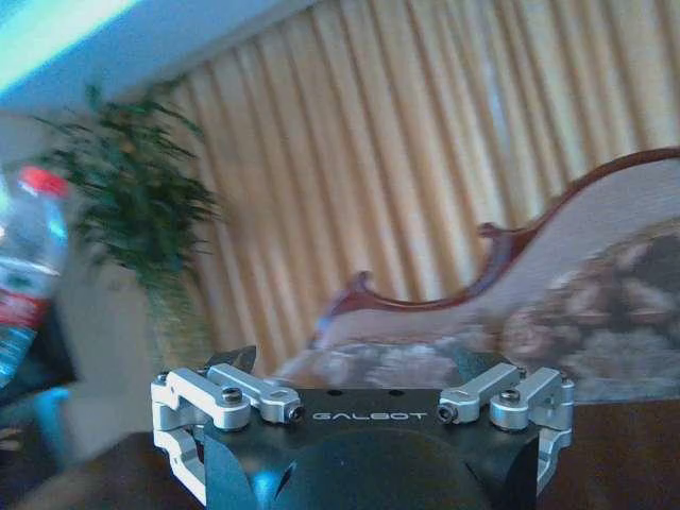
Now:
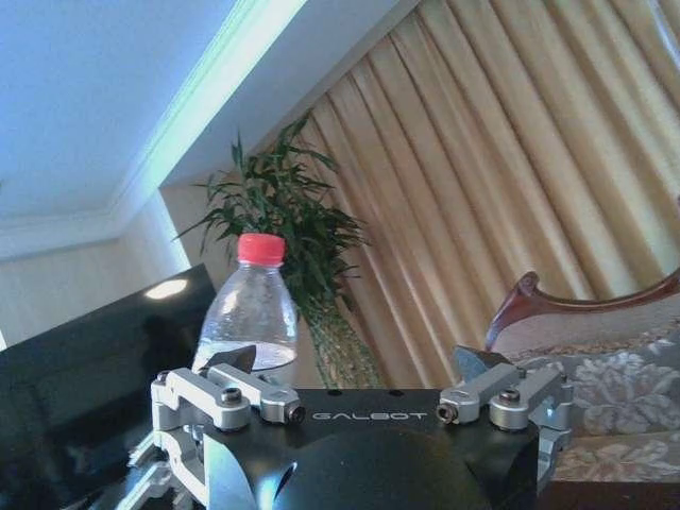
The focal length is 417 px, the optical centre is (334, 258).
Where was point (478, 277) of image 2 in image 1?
[322, 271]
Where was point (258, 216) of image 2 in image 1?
[108, 169]
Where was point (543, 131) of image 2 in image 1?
[397, 151]
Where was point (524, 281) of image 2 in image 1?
[359, 278]
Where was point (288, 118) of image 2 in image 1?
[161, 75]
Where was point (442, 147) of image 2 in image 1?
[310, 144]
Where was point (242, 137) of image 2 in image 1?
[104, 79]
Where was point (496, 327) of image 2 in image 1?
[329, 317]
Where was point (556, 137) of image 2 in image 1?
[405, 159]
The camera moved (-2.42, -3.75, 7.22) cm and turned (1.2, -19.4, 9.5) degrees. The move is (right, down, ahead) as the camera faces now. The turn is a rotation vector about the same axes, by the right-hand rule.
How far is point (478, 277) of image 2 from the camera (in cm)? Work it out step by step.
In image 1: (322, 271)
Lens distortion: small
Without the rotation = (322, 271) rotated by (-1.2, 19.4, -9.5) degrees = (470, 270)
Shift in x = 470 - 478 = -8 px, too small to triangulate
Depth by eye ≈ 230.7 cm
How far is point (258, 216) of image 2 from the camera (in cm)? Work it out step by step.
In image 1: (108, 169)
Lens distortion: small
Without the rotation = (108, 169) rotated by (-1.2, 19.4, -9.5) degrees = (258, 211)
Shift in y = 211 - 216 = -5 px, too small to triangulate
Depth by eye ≈ 220.5 cm
